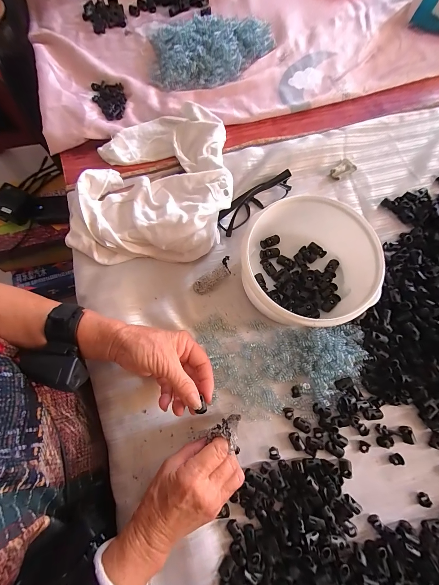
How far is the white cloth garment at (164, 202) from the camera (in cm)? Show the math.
Endpoints: (69, 196), (233, 196)
Physical span ≈ 25.0 cm
Apparent span = 233 - 69 = 164 px
Focal length ≈ 260 px
Distance = focal length · physical span / apparent span = 260 · 25.0 / 164 = 39.6 cm
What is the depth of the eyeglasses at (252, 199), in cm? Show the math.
Endpoints: (219, 227), (291, 175)
Physical span ≈ 13.6 cm
Apparent span = √((291 - 219)² + (227 - 175)²) = 89 px
Distance = focal length · physical span / apparent span = 260 · 13.6 / 89 = 39.7 cm
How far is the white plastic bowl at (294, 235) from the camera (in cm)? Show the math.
Endpoints: (240, 261), (384, 261)
Physical span ≈ 18.6 cm
Apparent span = 384 - 240 = 144 px
Distance = focal length · physical span / apparent span = 260 · 18.6 / 144 = 33.6 cm
